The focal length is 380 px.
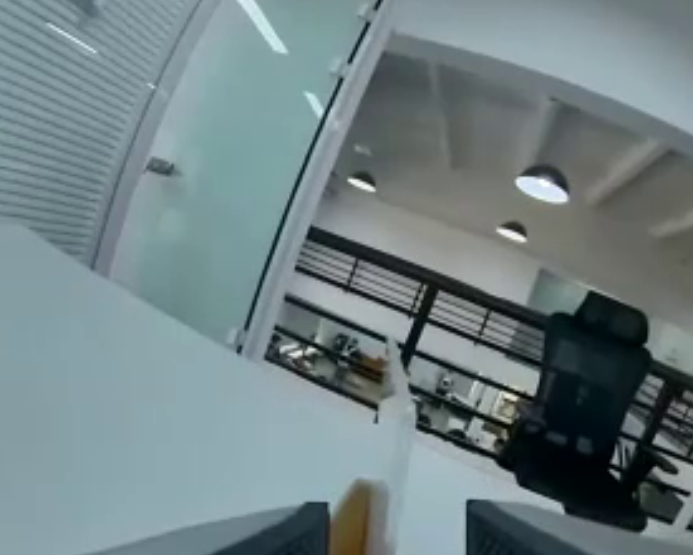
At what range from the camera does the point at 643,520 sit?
889 millimetres

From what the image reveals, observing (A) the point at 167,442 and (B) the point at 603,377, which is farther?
(B) the point at 603,377

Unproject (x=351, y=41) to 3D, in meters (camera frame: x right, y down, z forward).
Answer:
(-0.004, -1.201, 1.813)

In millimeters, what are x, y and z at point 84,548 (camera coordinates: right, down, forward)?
(-135, 128, 146)

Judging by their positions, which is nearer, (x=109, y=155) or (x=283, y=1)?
(x=109, y=155)

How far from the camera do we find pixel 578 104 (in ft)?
5.80

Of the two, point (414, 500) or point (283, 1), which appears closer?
point (414, 500)

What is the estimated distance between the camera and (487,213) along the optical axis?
513.1 centimetres

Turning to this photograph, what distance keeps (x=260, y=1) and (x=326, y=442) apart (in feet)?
7.43

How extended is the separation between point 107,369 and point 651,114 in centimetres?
232.1

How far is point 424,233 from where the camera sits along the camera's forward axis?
5622 millimetres

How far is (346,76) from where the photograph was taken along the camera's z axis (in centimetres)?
182.0

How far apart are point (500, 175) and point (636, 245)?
246.5 centimetres

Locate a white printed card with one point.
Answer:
[389,508]

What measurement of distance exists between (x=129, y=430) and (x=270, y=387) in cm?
18.0

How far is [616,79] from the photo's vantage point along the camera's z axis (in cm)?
158.5

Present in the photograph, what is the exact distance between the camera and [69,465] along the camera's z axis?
197 mm

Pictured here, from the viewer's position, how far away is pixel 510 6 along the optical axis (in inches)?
70.22
